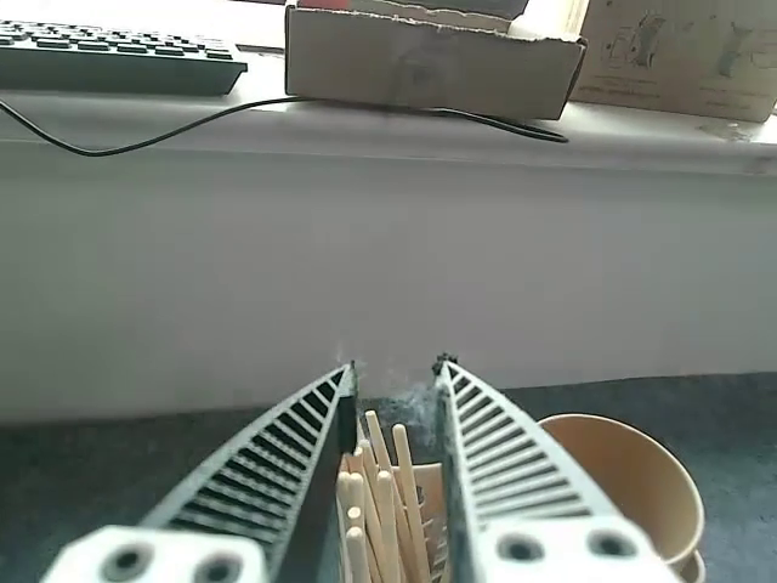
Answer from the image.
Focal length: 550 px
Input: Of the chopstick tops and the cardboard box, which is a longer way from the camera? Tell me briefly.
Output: The cardboard box.
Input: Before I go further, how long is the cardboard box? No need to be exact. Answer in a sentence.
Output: I'd guess 18 cm.
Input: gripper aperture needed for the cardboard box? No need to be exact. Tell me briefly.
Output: Somewhere near 5 cm.
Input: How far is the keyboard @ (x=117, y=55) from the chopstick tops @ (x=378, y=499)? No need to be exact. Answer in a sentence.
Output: I'd say 27 cm.
